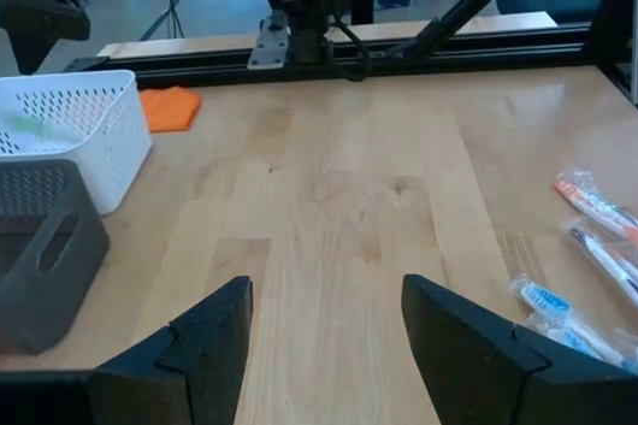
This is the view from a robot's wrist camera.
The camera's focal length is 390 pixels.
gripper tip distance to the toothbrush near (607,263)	27.4 centimetres
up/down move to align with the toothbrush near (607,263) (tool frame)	down 6.7 centimetres
